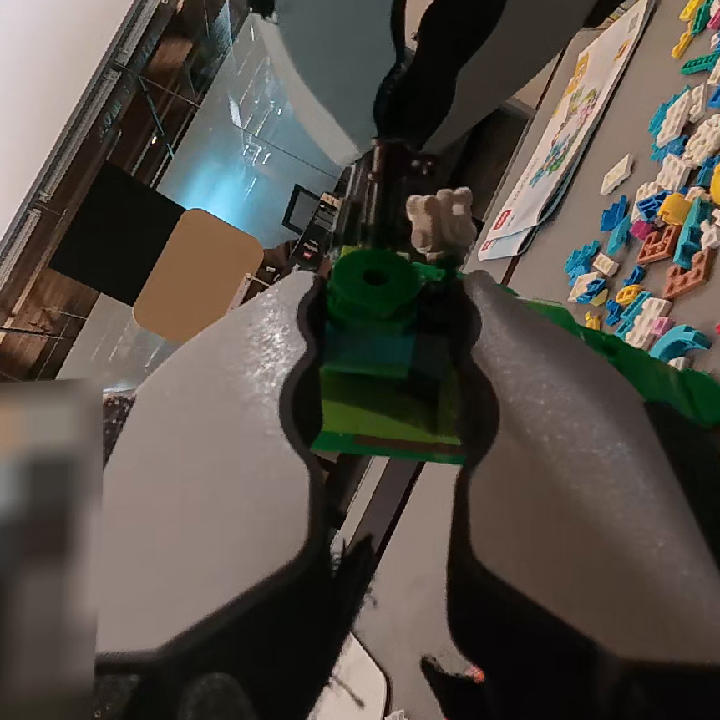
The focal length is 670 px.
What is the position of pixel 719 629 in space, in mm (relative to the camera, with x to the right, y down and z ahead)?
(35, 26, 65)

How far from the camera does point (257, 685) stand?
75 mm

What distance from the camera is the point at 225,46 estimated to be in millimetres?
4002

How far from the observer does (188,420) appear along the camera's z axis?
0.091 m

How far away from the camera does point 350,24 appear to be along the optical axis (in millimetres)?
114

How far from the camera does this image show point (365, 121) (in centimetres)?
13.6

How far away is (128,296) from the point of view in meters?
1.707

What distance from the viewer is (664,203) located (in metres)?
0.296

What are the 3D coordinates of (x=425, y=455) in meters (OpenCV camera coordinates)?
(0.014, 0.019, 0.134)

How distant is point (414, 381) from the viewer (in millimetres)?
131

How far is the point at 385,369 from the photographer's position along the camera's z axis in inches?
4.87
